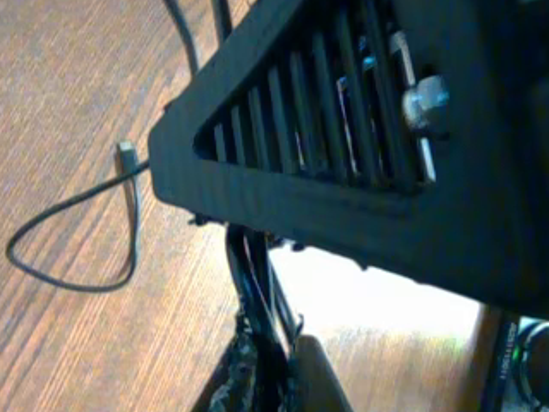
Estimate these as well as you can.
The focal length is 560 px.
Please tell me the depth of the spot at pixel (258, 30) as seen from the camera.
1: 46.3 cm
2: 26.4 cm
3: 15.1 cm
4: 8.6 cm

4

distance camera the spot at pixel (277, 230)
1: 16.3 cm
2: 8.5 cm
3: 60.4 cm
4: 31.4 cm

2

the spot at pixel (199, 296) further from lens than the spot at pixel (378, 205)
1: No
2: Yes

2

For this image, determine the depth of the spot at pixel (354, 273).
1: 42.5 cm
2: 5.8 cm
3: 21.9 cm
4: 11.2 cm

1

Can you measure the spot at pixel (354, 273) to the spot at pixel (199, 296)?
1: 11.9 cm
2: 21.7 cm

1

